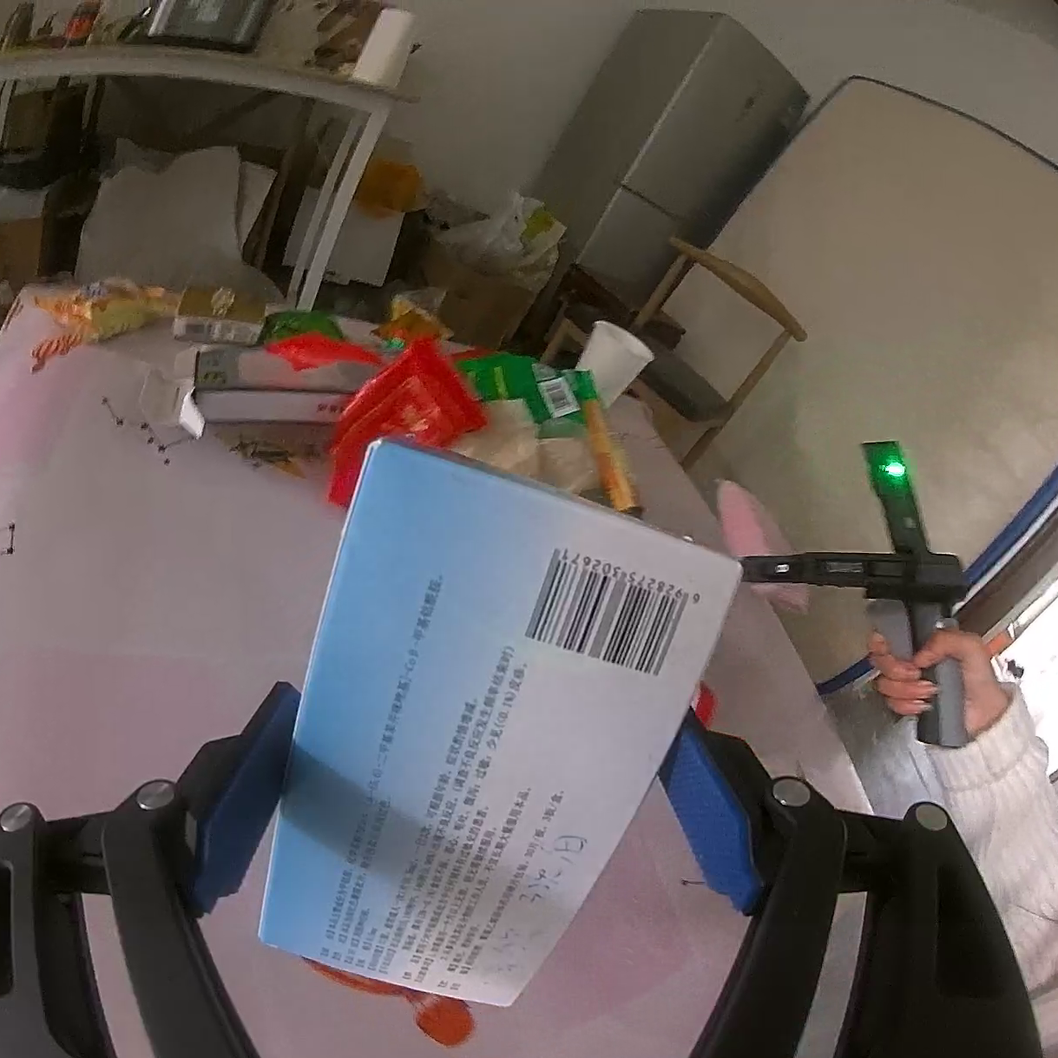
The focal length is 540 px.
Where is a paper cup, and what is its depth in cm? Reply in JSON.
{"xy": [614, 354], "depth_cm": 52.9}
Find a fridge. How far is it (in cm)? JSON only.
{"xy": [673, 154], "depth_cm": 142.7}
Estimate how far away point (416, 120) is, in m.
1.604
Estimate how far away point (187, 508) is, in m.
0.258
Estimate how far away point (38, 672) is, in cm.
16.7
